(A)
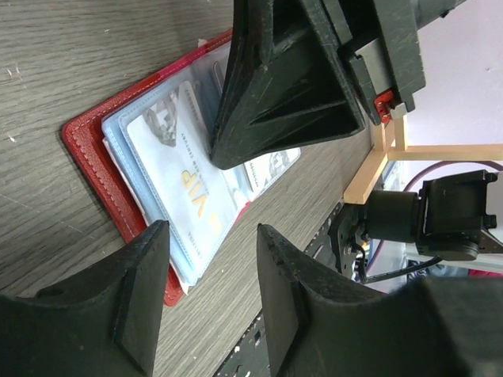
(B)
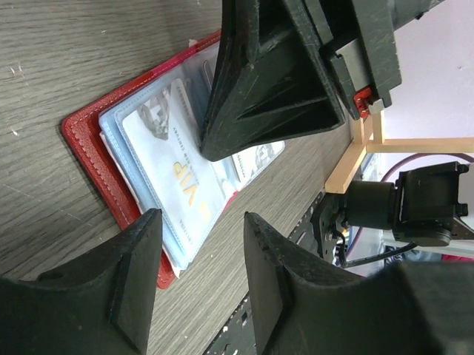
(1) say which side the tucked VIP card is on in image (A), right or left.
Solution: left
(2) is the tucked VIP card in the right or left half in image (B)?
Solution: left
